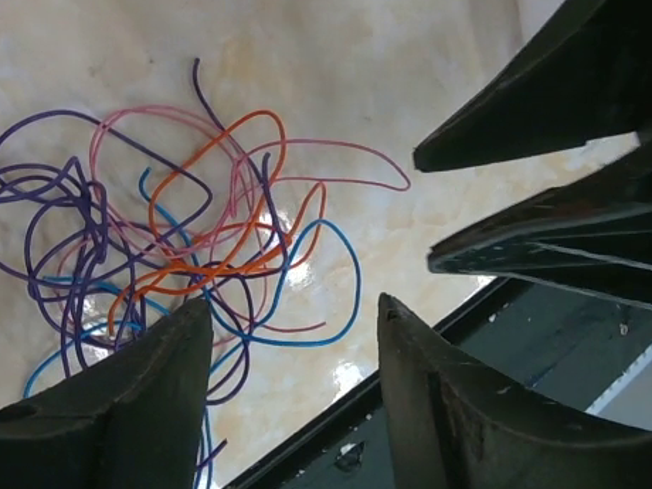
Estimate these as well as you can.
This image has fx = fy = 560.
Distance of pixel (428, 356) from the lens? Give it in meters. 0.102
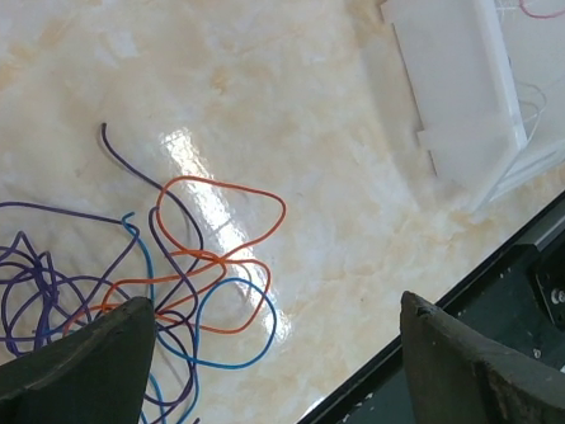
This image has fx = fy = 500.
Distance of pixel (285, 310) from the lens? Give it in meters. 0.306
